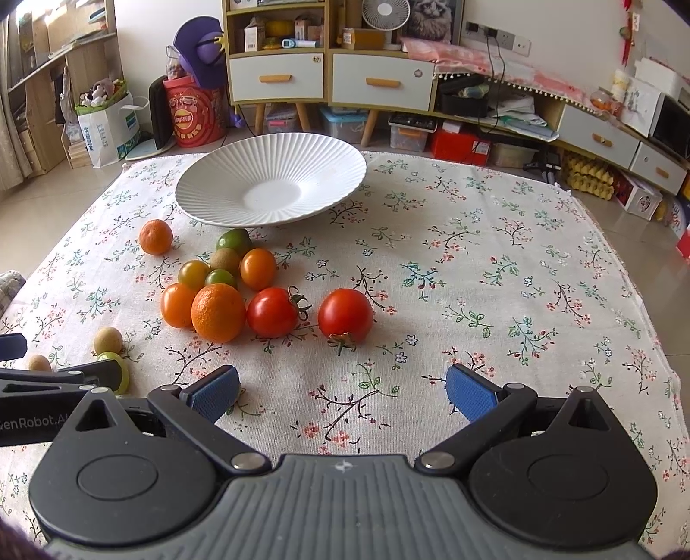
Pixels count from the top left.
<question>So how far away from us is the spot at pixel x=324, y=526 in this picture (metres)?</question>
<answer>0.040 metres, roughly.</answer>
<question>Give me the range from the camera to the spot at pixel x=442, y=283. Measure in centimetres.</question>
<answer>The camera is 26.6 centimetres from the spot at pixel x=442, y=283.</answer>
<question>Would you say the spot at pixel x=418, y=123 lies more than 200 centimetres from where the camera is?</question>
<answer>no</answer>
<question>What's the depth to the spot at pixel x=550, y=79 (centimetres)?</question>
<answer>83.3 centimetres.</answer>
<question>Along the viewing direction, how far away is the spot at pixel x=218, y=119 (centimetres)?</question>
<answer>118.9 centimetres.</answer>
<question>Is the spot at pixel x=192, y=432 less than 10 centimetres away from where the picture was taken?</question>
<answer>yes</answer>
